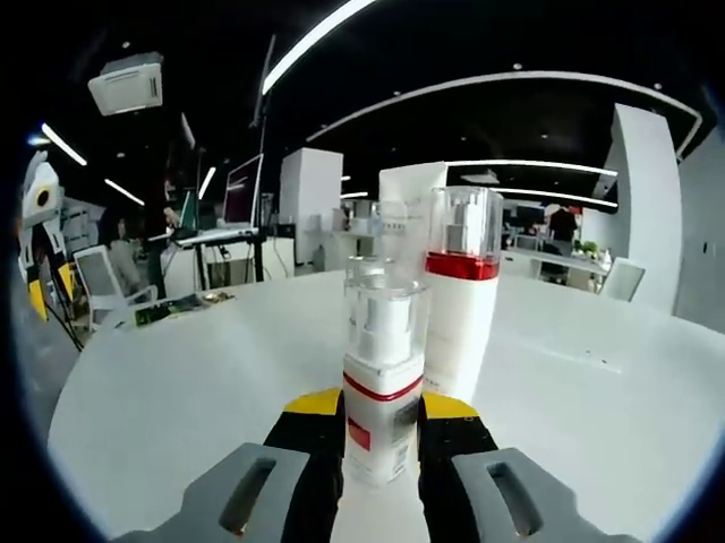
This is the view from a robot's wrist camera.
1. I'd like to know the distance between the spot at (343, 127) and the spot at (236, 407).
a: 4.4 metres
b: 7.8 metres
a
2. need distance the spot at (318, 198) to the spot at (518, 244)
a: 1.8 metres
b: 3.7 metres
b
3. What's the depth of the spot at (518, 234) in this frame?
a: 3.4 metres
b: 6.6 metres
a
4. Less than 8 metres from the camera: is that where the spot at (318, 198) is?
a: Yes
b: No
a
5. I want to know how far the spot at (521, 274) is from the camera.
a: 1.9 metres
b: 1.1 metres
a
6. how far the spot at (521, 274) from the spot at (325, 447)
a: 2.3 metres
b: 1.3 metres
a
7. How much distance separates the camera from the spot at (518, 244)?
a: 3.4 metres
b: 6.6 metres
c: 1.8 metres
a
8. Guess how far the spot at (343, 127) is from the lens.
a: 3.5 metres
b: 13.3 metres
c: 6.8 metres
a
